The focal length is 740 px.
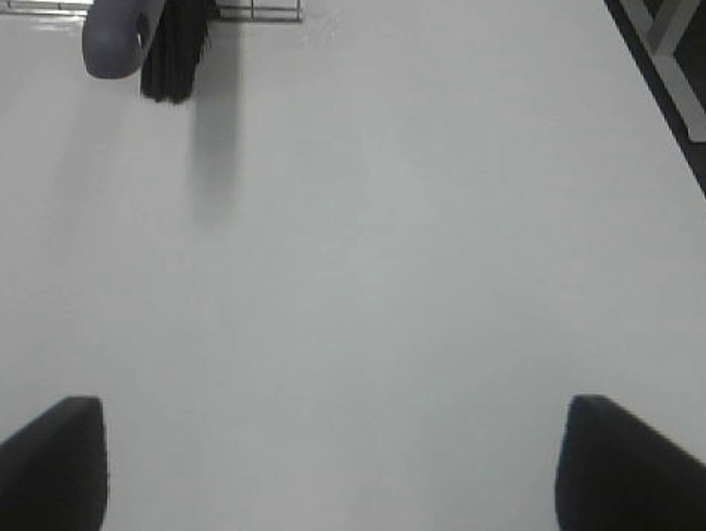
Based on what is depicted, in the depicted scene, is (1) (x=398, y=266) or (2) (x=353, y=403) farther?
(1) (x=398, y=266)

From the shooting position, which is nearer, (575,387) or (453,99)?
(575,387)

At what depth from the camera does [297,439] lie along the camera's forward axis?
1.219ft

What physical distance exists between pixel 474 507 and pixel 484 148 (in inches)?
9.85

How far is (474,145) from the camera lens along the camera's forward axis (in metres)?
0.513

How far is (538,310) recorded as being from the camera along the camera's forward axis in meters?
0.433

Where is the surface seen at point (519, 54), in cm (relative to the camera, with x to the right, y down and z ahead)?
(12.8, -16.3, 57.9)

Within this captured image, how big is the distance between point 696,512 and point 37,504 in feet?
0.255

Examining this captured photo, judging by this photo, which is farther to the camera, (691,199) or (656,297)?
(691,199)

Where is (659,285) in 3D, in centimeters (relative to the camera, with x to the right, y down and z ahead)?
(18.2, 1.2, 45.2)

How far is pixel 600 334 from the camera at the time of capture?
0.427 metres

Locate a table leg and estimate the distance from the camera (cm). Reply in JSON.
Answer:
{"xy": [672, 29], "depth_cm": 161.9}

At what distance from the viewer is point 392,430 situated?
0.379 metres

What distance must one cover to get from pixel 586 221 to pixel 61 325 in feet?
1.052

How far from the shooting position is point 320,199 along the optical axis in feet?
1.543

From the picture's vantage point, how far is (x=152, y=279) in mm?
421

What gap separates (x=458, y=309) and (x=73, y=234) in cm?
22.8

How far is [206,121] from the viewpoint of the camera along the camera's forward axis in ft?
1.653
